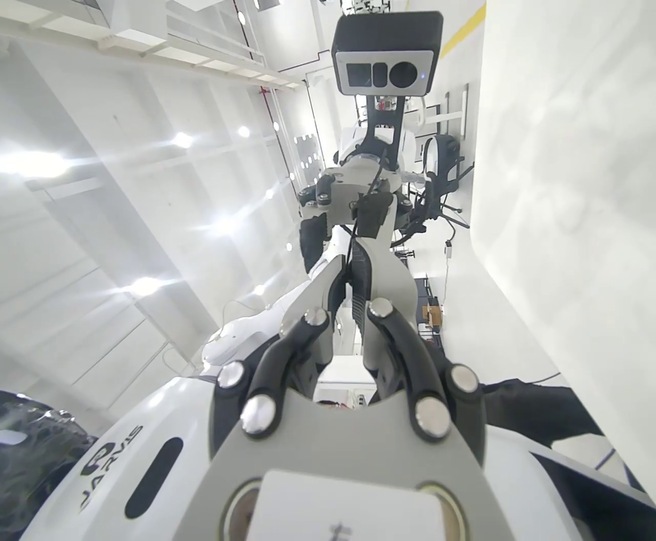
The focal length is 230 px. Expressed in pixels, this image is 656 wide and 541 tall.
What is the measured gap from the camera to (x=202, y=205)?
4417 millimetres

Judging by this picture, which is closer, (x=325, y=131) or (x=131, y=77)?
(x=131, y=77)

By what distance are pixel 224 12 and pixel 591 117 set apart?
293.17 inches

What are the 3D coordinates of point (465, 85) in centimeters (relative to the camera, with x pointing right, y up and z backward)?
(118.6, 168.9, -230.5)

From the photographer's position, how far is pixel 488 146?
15.07 inches

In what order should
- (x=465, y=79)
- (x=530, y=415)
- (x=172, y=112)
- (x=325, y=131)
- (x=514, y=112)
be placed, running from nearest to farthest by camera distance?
(x=514, y=112), (x=530, y=415), (x=465, y=79), (x=172, y=112), (x=325, y=131)

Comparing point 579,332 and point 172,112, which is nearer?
point 579,332

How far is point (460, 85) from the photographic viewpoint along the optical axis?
2.402 m

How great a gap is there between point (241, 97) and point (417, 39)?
22.084 ft

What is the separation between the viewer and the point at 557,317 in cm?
25.5

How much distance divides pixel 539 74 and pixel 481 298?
2.666 m

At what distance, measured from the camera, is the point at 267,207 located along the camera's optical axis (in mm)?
5709

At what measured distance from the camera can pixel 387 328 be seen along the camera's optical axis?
0.079 metres

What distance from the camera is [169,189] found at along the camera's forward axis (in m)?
3.965

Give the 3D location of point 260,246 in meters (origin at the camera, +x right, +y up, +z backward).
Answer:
(-2.084, 0.162, -5.459)

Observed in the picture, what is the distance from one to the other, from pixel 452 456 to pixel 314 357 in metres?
0.050

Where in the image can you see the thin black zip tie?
(351, 243)

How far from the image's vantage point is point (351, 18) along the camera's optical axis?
0.456ft
